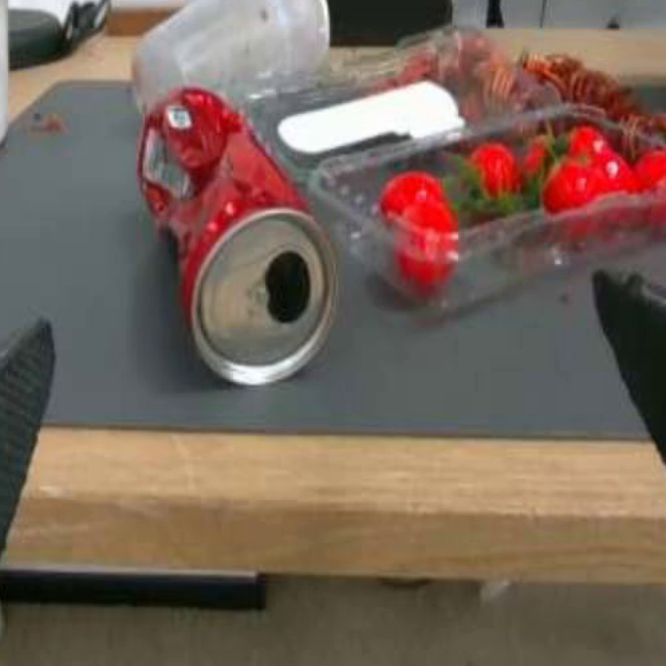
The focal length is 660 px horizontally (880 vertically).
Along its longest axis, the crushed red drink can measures 132 mm.
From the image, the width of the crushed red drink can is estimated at 46 mm.
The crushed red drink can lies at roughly 223 mm from the camera.
